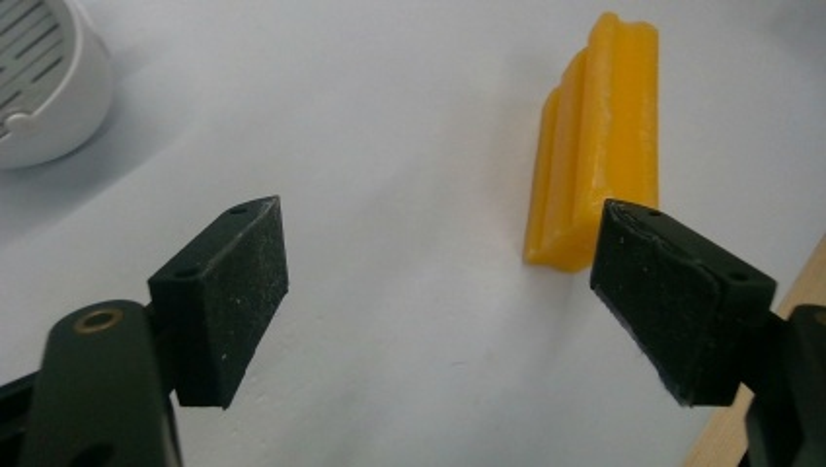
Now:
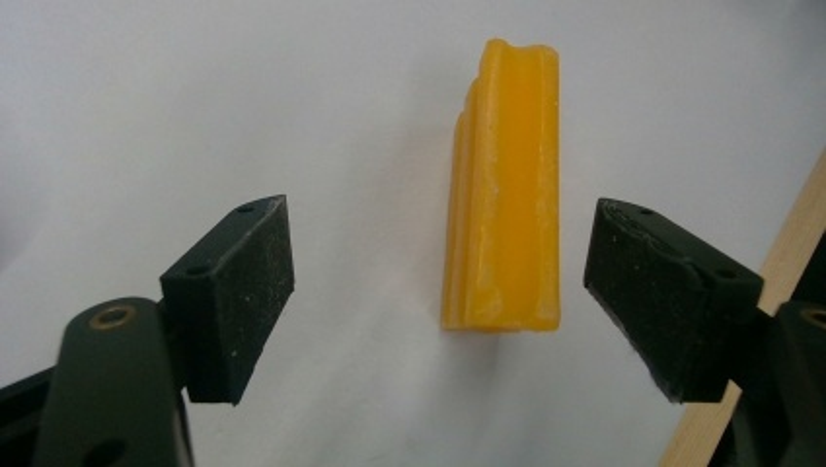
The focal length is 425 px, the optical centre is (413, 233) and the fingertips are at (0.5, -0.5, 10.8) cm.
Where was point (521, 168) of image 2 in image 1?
[628, 105]
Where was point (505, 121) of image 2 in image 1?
[616, 71]
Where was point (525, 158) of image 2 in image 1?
[631, 99]
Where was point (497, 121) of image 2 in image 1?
[610, 69]
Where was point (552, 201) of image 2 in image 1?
[653, 133]
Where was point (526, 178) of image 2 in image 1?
[633, 113]
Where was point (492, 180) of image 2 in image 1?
[606, 109]
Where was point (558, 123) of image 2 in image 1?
[656, 81]
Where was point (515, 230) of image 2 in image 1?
[623, 148]
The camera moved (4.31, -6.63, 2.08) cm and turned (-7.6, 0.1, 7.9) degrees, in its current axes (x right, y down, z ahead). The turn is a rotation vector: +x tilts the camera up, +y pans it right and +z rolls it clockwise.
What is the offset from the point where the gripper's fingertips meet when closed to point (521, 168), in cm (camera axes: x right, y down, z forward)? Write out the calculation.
In image 1: (628, 105)
Lens distortion: small
With the camera's turn undone = (628, 105) rotated by (7.6, -0.1, -7.9) degrees = (614, 10)
Disparity in y = 10 - 168 = -158 px
Pixels from centre = 10 - 233 = -223 px
Depth = (focal length · move down - pixels from centre · move ahead) / disparity = (425 · (-6.63) - (-223) · 2.08) / (-158) = (-2817.75 - (-463.84)) / (-158) = -2353.91 / (-158) = 14.9 cm
Right of the camera = (x - centre x) · depth / focal length = (521 - 413) · 14.9 / 425 = 3.8 cm
Down from the camera = (y - centre y) · depth / focal length = (168 - 233) · 14.9 / 425 = -2.3 cm
Offset = (right, down, depth) - fingertips = (3.8, -2.3, 14.9) - (0.5, -0.5, 10.8) = (3.3, -1.8, 4.1) cm
Between the fingers? no
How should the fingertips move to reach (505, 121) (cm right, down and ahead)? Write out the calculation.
In image 1: (616, 71)
Lens distortion: small
With the camera's turn undone = (616, 71) rotated by (7.6, -0.1, -7.9) degrees = (599, -26)
Disparity in y = -26 - 121 = -147 px
Pixels from centre = -26 - 233 = -259 px
Depth = (focal length · move down - pixels from centre · move ahead) / disparity = (425 · (-6.63) - (-259) · 2.08) / (-147) = (-2817.75 - (-538.72)) / (-147) = -2279.03 / (-147) = 15.5 cm
Right of the camera = (x - centre x) · depth / focal length = (505 - 413) · 15.5 / 425 = 3.4 cm
Down from the camera = (y - centre y) · depth / focal length = (121 - 233) · 15.5 / 425 = -4.1 cm
Offset = (right, down, depth) - fingertips = (3.4, -4.1, 15.5) - (0.5, -0.5, 10.8) = (2.9, -3.6, 4.7) cm
Between the fingers? no
